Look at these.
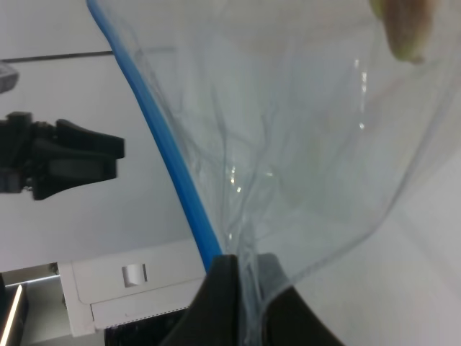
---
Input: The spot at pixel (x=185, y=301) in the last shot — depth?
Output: 0.988 m
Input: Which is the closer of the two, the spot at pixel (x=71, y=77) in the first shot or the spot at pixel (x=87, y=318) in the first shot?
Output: the spot at pixel (x=71, y=77) in the first shot
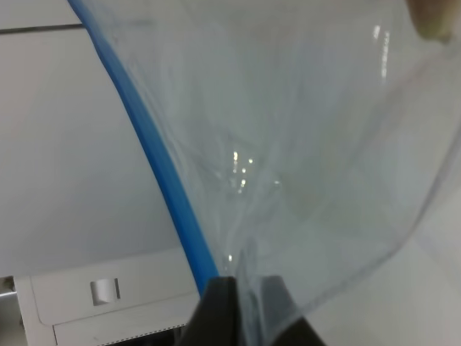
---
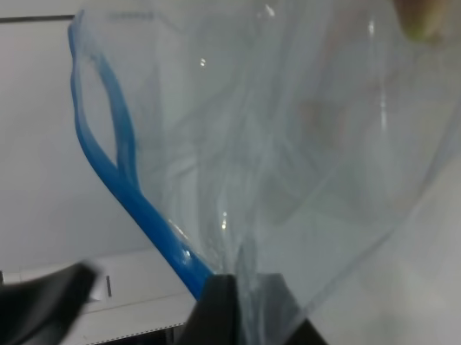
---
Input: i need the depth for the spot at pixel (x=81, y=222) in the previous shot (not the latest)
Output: 0.721 m
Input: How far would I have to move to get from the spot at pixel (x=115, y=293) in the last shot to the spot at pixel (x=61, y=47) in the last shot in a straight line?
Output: 0.473 m
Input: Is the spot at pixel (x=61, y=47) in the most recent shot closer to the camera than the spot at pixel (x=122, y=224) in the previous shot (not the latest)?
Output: yes
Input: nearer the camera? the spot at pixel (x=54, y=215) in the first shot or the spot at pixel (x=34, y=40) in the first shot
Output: the spot at pixel (x=34, y=40) in the first shot
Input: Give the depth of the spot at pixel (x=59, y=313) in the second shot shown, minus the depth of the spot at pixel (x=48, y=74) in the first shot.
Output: 0.282 m
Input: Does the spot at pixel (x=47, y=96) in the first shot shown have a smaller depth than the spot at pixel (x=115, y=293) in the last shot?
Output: yes
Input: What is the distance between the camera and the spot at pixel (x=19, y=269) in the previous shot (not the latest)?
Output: 0.718 m
